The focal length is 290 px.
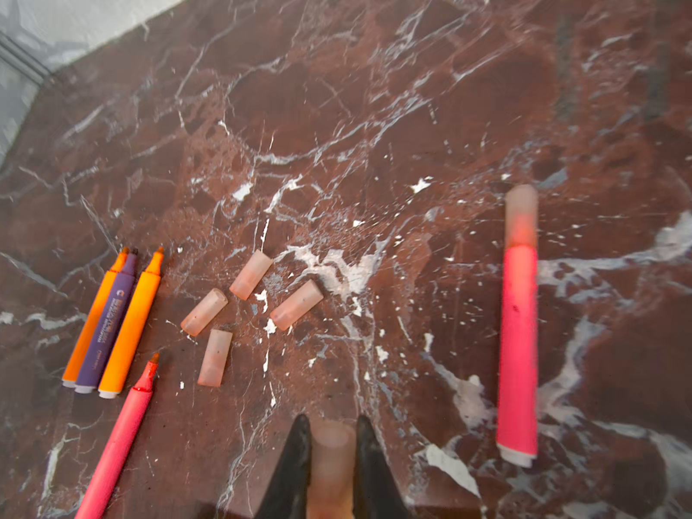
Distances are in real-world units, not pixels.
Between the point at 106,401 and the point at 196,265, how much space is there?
12.8 centimetres

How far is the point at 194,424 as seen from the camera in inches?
7.89

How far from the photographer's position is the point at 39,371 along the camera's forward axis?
270 millimetres

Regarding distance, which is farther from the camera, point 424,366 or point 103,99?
point 103,99

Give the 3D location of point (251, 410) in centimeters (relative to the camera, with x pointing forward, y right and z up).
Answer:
(19.1, -6.4, -9.5)

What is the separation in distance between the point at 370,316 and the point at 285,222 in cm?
10.2

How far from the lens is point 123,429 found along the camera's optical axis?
202 mm

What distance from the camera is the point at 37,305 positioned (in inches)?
12.10

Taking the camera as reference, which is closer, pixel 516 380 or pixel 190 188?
pixel 516 380

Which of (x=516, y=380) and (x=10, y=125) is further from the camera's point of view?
(x=10, y=125)

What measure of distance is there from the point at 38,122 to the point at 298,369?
2.181ft

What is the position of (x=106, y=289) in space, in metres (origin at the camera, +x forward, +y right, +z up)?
(0.259, -0.224, -0.026)

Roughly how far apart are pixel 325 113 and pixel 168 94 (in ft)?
0.808

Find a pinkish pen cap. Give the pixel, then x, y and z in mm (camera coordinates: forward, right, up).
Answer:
(333,453), at (82, -4, -51)

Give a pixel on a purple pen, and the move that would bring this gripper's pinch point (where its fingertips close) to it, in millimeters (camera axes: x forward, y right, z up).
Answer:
(108, 327), offset (152, -205, -6)

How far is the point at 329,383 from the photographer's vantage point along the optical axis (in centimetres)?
18.2

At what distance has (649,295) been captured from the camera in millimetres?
151

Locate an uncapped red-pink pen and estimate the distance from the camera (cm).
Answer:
[121,431], 20.2 cm

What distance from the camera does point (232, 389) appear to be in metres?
0.200

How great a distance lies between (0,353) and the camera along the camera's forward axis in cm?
30.1
